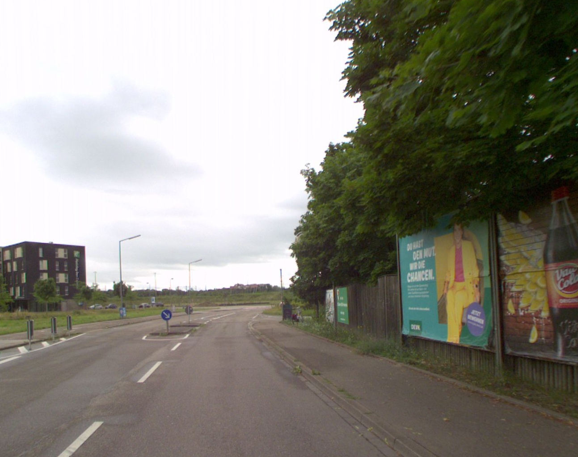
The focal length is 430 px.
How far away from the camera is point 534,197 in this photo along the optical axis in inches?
274

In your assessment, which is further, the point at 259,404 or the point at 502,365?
the point at 502,365

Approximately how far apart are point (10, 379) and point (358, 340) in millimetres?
9772

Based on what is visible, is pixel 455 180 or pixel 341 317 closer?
pixel 455 180

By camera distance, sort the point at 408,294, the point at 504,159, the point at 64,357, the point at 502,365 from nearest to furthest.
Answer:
the point at 504,159
the point at 502,365
the point at 408,294
the point at 64,357

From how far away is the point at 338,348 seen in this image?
42.3ft

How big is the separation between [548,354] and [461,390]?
121cm

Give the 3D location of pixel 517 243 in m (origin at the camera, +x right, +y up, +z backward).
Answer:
(3.30, -0.31, -7.31)

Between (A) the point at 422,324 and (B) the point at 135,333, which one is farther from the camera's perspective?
(B) the point at 135,333

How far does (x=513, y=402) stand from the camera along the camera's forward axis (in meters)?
5.93

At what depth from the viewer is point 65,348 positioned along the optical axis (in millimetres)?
15229

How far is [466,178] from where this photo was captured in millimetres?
6968

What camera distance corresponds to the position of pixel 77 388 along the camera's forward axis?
7082 mm

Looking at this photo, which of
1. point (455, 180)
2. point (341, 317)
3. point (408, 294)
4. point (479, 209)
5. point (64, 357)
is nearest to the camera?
point (455, 180)

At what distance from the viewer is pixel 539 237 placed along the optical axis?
22.6 ft

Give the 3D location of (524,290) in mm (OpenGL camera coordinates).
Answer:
(3355, -971, -7084)

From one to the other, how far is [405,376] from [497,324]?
171 cm

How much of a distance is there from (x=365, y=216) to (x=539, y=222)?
7.55 feet

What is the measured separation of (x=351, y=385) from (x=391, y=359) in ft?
10.1

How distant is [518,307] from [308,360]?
4.82m

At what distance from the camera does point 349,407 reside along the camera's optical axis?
6.01 metres

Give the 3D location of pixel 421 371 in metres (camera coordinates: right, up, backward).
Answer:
(2.41, -2.69, -8.44)

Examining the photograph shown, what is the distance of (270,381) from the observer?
8383 mm
